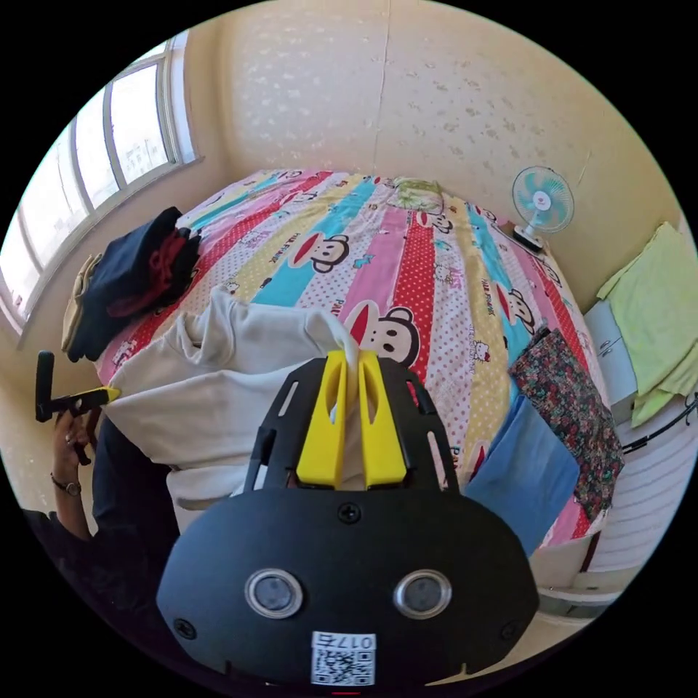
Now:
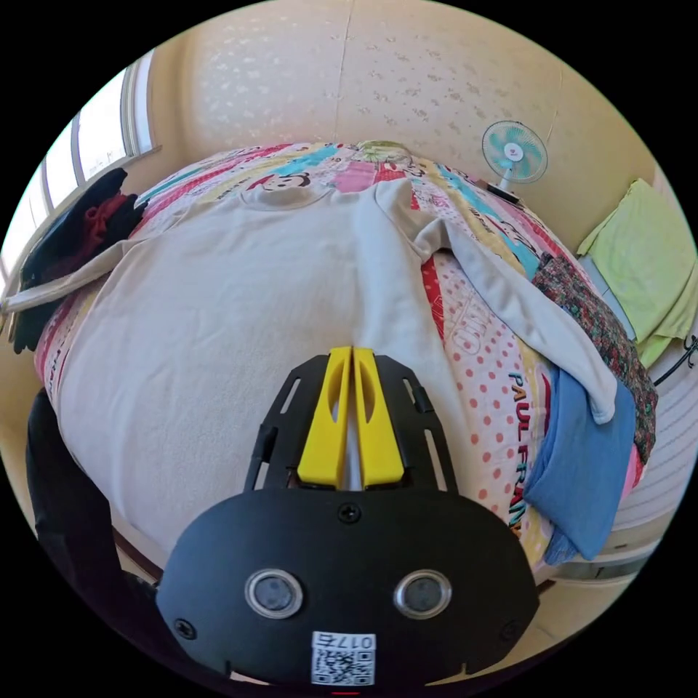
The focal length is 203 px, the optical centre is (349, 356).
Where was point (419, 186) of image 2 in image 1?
[442, 255]
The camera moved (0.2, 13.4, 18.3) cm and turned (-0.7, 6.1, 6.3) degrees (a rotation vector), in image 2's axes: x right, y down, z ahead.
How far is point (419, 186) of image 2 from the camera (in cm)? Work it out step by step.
In image 1: (442, 255)
Lens distortion: too large to triangulate
Depth ≈ 49.4 cm
